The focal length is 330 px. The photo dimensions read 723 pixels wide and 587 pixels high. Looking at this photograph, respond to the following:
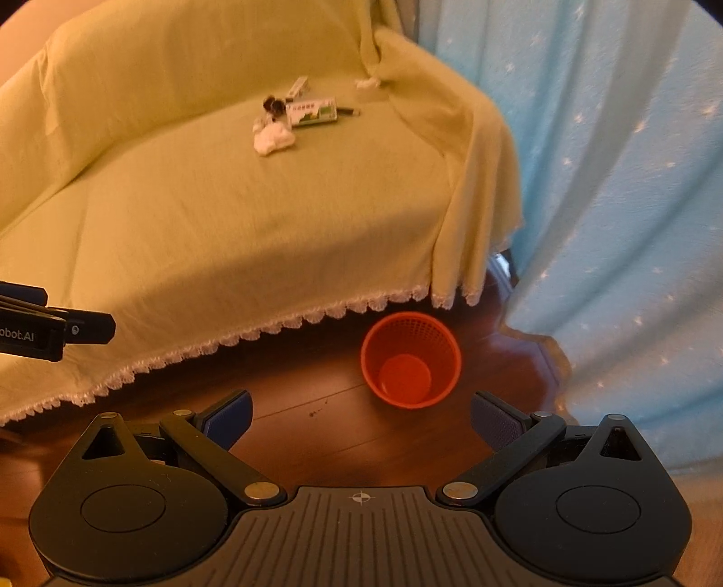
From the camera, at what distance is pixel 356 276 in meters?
0.68

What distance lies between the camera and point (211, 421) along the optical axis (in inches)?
3.67

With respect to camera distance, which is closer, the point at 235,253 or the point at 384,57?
the point at 235,253

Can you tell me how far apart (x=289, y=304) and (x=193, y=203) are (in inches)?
11.72

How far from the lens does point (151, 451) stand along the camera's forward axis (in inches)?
2.98

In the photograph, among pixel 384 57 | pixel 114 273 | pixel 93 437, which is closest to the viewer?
pixel 93 437

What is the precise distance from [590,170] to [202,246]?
0.70 meters

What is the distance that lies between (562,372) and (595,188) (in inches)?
21.51

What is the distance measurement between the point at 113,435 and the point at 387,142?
71.9 cm

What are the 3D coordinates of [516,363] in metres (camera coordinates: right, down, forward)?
(0.467, 0.146, 0.856)

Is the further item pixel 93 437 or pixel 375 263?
pixel 375 263

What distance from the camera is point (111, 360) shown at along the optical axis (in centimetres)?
64.9

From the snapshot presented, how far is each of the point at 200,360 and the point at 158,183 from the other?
19.40 inches

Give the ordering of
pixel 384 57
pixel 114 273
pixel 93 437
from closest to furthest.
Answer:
pixel 93 437, pixel 114 273, pixel 384 57

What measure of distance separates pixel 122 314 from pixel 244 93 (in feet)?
2.17

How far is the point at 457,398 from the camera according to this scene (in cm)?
81.8

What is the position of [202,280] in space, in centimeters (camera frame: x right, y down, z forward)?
(-27.8, -5.9, 56.1)

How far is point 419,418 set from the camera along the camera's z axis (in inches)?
31.38

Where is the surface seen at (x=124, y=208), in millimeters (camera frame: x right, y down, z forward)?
(-538, -246, 614)

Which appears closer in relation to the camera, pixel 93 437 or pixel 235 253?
pixel 93 437

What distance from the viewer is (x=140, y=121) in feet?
2.20

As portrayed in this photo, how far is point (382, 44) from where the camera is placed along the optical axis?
0.65 m

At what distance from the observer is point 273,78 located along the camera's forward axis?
0.73 meters
